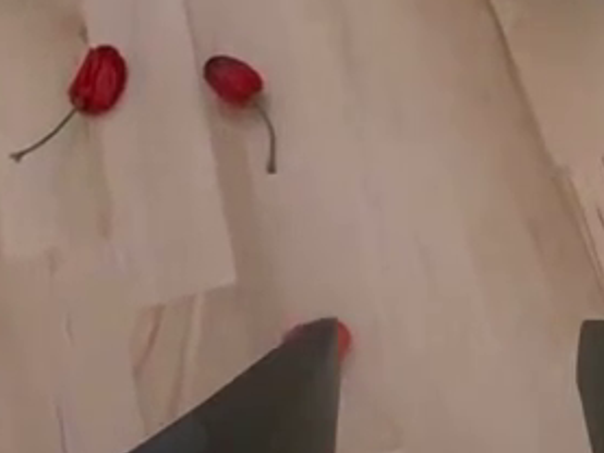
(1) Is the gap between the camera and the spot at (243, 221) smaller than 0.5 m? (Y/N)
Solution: Y
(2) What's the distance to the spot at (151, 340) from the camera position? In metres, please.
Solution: ~0.289 m
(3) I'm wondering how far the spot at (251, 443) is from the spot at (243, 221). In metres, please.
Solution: ~0.235 m
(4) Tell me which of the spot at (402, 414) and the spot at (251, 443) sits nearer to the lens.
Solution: the spot at (251, 443)
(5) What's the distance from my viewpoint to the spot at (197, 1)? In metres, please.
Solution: ~0.344 m
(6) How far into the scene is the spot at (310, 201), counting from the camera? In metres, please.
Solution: ~0.300 m
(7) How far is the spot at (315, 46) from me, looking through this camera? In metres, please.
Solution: ~0.326 m
